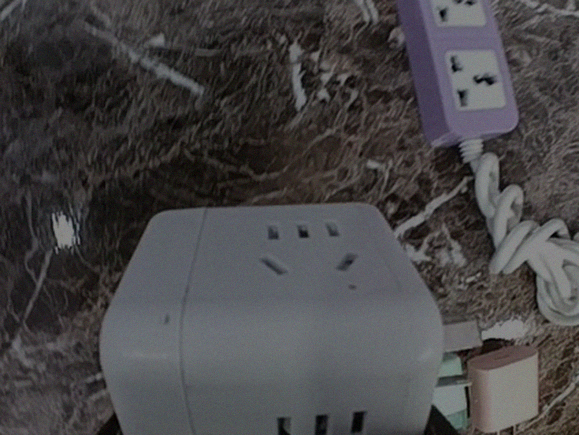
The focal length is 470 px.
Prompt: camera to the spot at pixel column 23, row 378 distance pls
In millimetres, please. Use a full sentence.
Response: The camera sees the spot at pixel column 23, row 378 at a depth of 231 mm.

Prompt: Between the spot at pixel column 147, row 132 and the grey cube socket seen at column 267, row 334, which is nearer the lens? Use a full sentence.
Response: Of the grey cube socket seen at column 267, row 334 and the spot at pixel column 147, row 132, the lower depth value goes to the grey cube socket seen at column 267, row 334.

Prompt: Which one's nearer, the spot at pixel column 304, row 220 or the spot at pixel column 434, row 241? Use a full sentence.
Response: In this photo, of the spot at pixel column 304, row 220 and the spot at pixel column 434, row 241, the one closer to the camera is the spot at pixel column 304, row 220.

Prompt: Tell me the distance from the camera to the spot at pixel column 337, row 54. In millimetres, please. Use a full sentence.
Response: The scene depth at the spot at pixel column 337, row 54 is 260 mm.

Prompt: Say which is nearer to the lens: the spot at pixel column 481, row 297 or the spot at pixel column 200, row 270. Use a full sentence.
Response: Between the spot at pixel column 481, row 297 and the spot at pixel column 200, row 270, the lens is nearest to the spot at pixel column 200, row 270.

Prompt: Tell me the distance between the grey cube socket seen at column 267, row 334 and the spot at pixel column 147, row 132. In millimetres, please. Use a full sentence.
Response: distance from the grey cube socket seen at column 267, row 334 to the spot at pixel column 147, row 132 is roughly 200 mm

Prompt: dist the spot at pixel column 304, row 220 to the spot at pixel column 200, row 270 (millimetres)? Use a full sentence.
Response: Measured in 3D, the distance from the spot at pixel column 304, row 220 to the spot at pixel column 200, row 270 is 28 mm.

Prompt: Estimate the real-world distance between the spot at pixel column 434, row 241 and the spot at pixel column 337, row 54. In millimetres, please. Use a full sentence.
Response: The real-world distance between the spot at pixel column 434, row 241 and the spot at pixel column 337, row 54 is approximately 122 mm.

